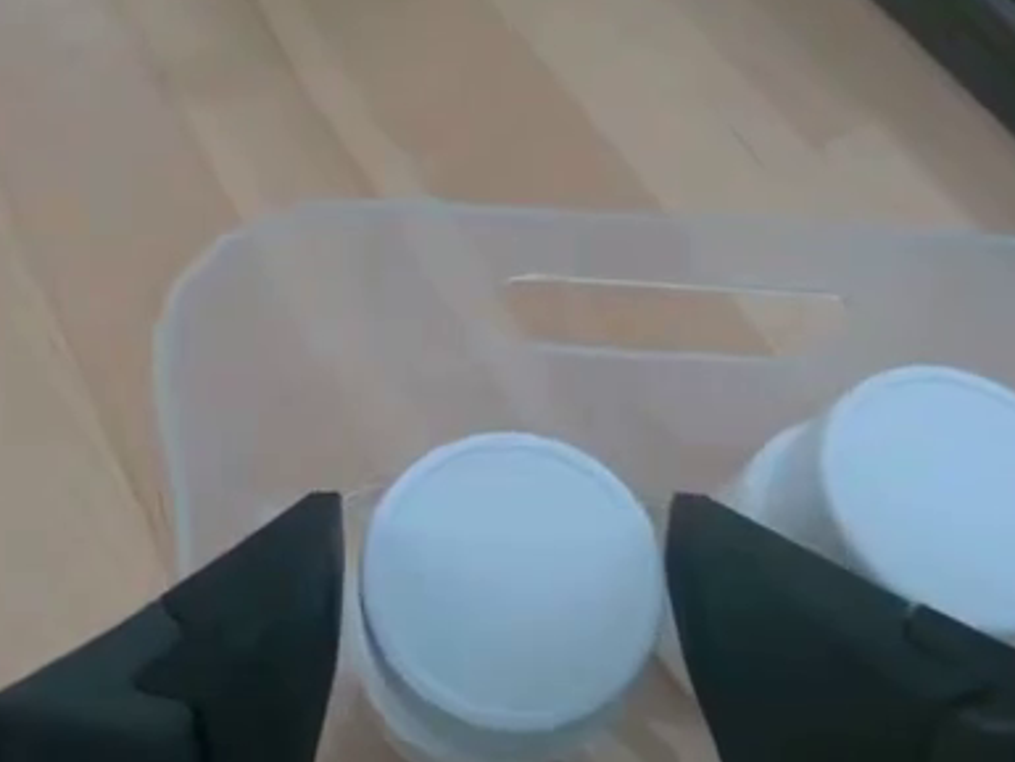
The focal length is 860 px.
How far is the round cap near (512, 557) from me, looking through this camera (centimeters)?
10.0 cm
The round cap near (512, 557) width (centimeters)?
3.4 cm
